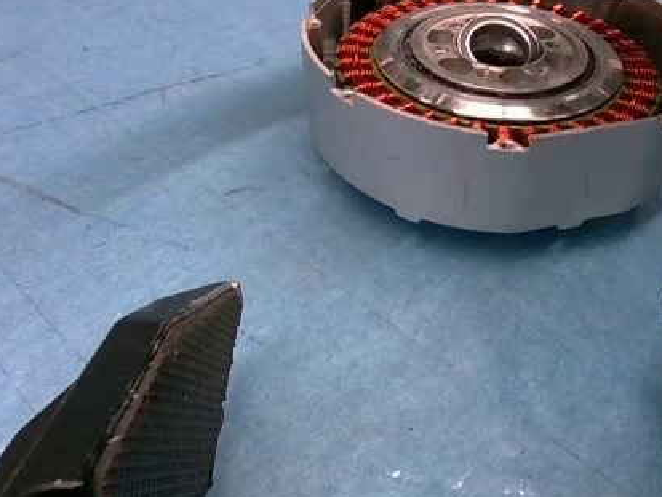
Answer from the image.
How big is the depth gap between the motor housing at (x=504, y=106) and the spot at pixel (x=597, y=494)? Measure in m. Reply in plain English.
From the viewpoint, the motor housing at (x=504, y=106) is farther than the spot at pixel (x=597, y=494) by approximately 0.034 m.
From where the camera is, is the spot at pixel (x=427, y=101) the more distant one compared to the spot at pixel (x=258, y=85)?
No.
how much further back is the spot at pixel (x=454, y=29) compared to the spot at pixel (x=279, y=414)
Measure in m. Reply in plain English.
The depth of the spot at pixel (x=454, y=29) exceeds that of the spot at pixel (x=279, y=414) by 0.042 m.
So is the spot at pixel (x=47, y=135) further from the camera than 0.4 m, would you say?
No.
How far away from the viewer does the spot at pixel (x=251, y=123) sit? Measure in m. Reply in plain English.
Relative to the camera, the spot at pixel (x=251, y=123) sits at a depth of 0.170 m.
